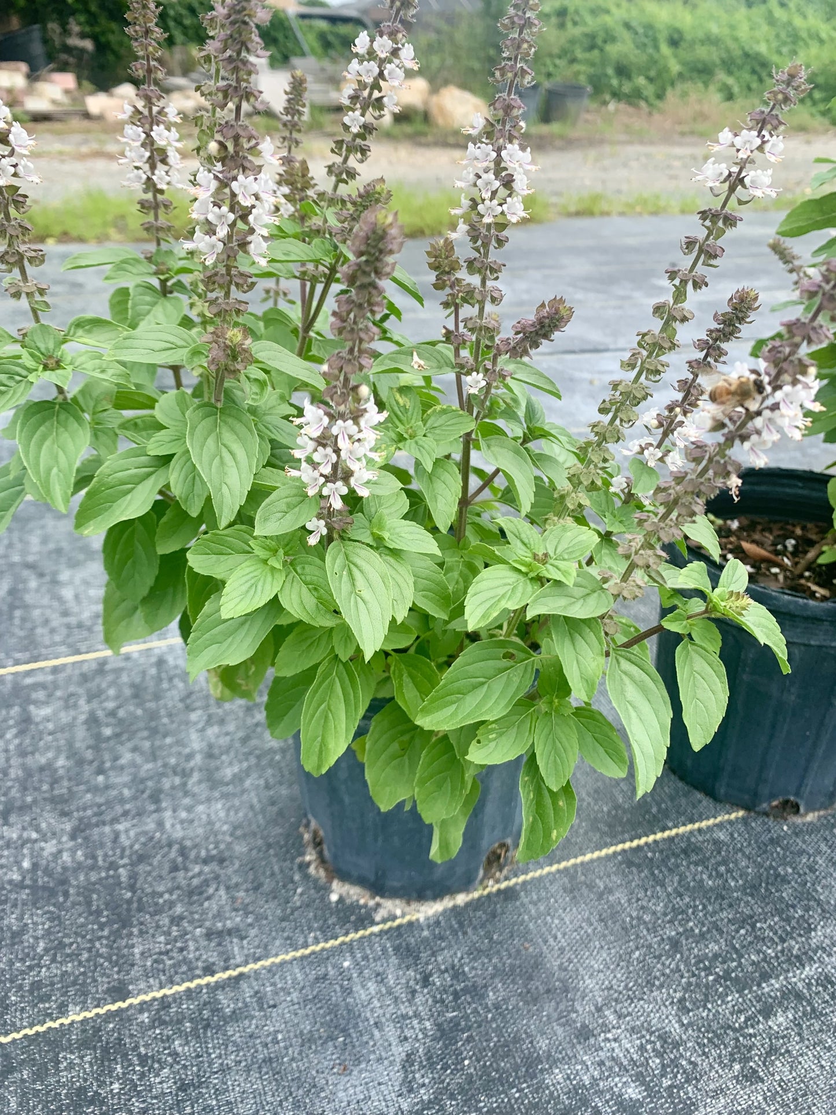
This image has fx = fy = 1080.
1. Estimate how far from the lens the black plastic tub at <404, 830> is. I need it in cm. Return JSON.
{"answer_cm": 73.5}
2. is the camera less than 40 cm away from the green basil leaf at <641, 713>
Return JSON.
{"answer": false}
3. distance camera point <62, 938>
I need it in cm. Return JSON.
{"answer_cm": 74.0}
